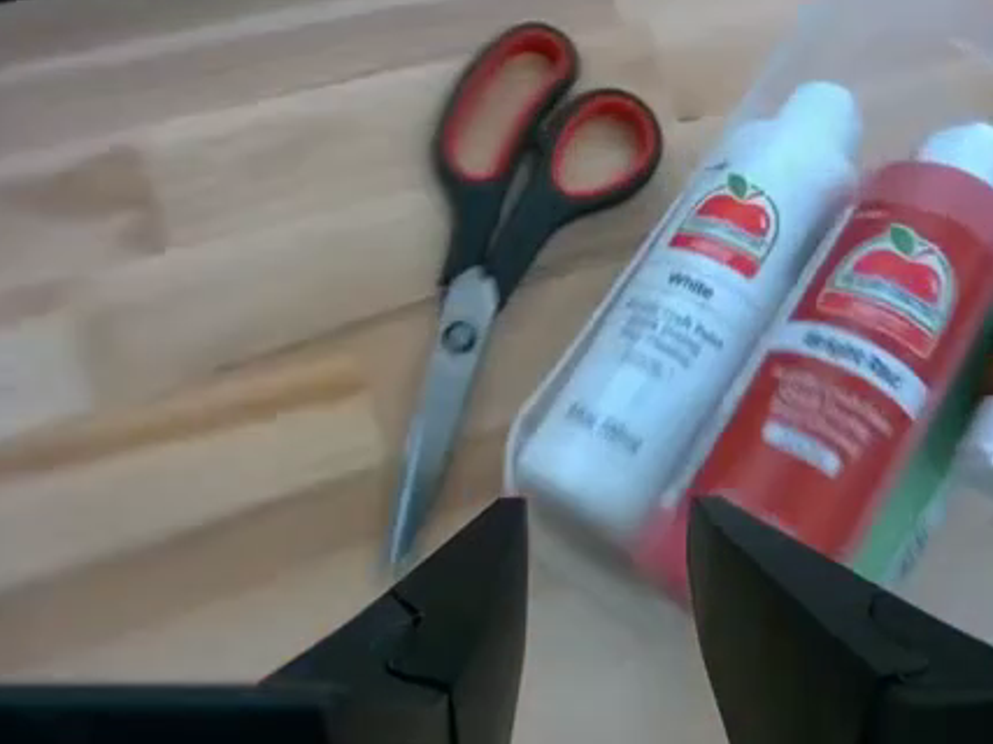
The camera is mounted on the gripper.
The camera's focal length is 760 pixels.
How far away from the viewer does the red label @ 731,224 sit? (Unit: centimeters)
20.4 cm
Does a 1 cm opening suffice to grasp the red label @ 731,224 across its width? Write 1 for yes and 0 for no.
0
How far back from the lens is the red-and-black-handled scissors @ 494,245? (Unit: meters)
0.259 m
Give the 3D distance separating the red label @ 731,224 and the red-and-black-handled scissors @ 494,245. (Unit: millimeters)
87 mm
